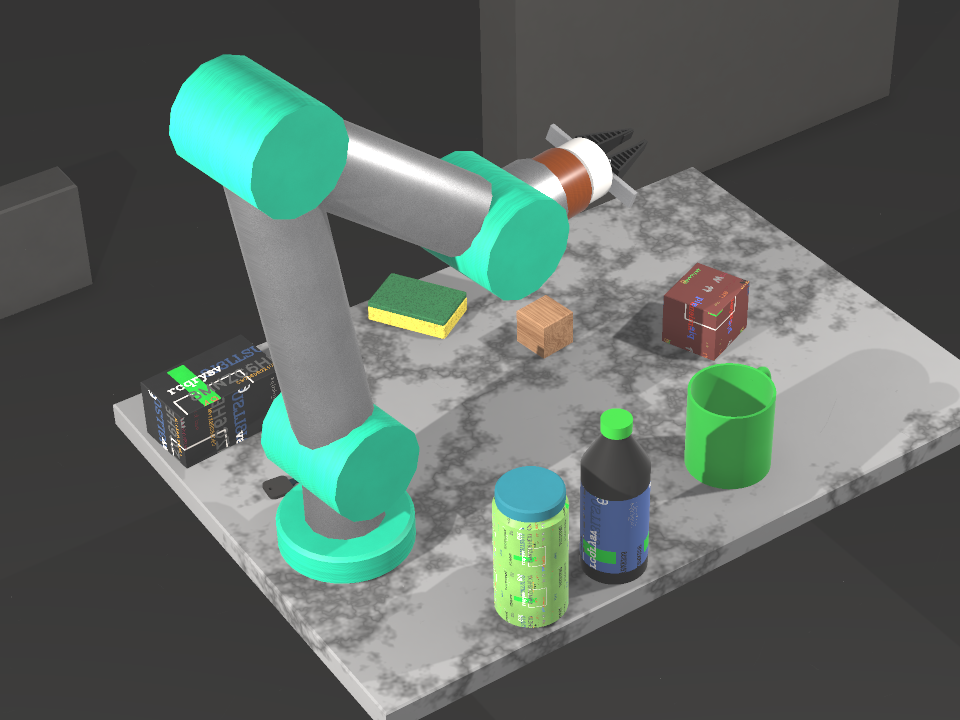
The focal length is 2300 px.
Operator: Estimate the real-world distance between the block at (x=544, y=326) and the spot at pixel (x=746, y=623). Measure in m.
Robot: 1.09
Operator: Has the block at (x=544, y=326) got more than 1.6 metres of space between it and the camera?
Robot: yes
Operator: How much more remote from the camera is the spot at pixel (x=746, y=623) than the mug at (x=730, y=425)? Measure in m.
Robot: 1.14
